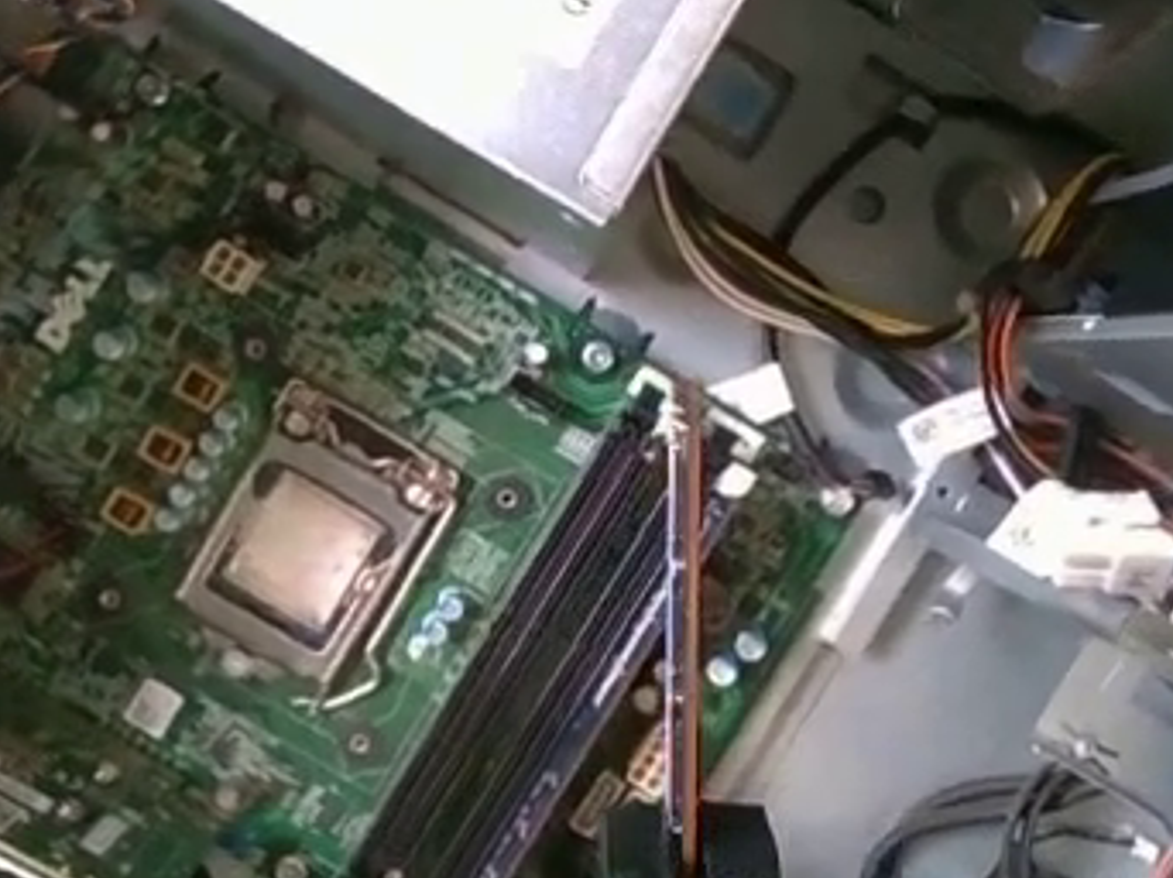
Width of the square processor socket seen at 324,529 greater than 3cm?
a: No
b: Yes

b: Yes

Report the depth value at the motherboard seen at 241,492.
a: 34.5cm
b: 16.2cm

a: 34.5cm

